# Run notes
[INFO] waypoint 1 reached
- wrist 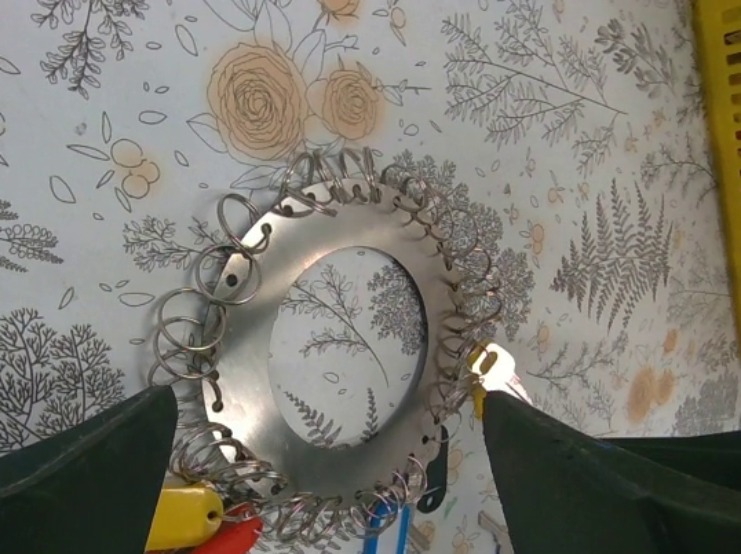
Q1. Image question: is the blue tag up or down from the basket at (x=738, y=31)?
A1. down

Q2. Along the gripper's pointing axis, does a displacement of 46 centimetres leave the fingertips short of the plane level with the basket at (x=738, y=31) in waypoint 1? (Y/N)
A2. N

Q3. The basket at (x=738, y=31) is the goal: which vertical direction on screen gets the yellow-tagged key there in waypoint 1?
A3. up

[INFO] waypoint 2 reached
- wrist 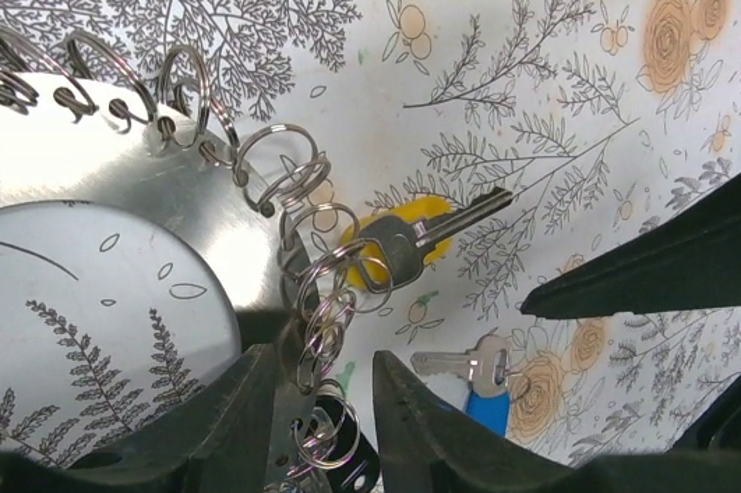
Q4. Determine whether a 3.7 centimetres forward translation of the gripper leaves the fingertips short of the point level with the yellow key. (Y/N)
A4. Y

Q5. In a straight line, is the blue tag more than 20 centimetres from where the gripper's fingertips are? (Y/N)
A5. N

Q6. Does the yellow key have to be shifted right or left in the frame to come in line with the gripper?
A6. left

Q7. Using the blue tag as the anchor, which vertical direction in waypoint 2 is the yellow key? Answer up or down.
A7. up

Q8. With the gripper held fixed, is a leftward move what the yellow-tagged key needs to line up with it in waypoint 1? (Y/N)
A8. N

